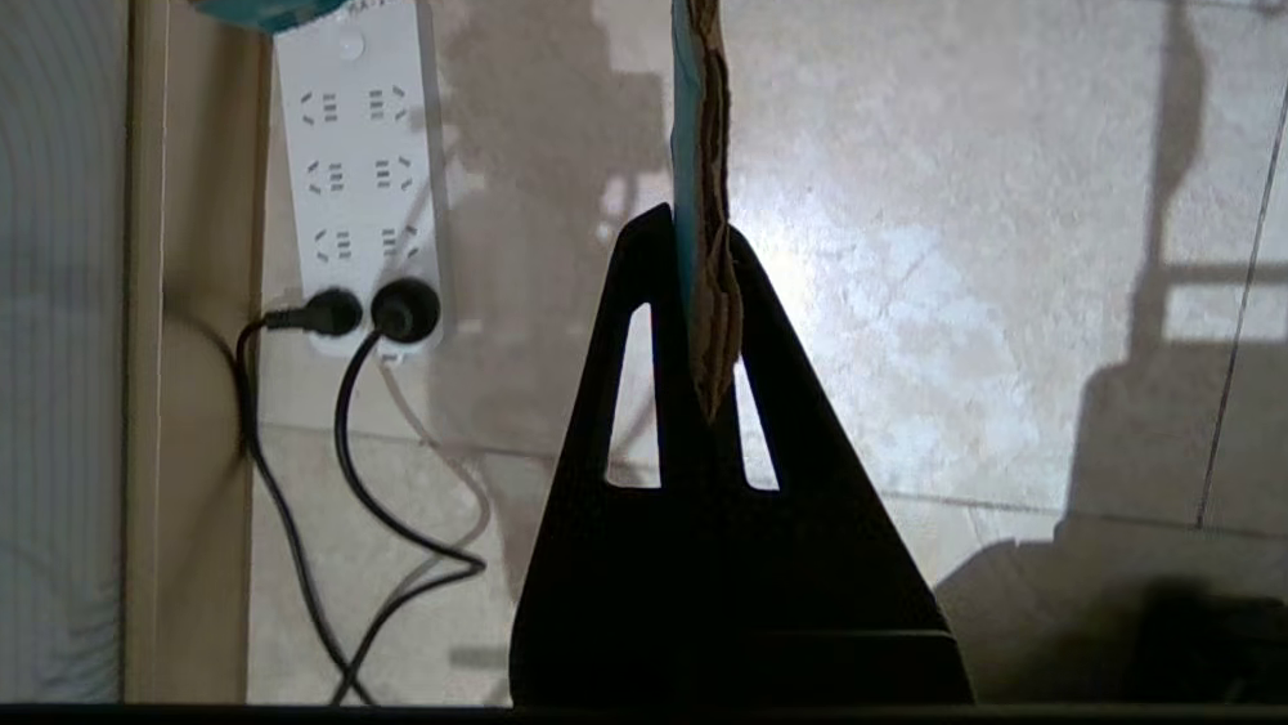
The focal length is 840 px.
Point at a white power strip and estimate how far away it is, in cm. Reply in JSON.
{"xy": [358, 111], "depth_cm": 49.8}
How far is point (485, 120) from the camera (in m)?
0.527
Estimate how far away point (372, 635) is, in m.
0.576
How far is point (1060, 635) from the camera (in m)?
0.552
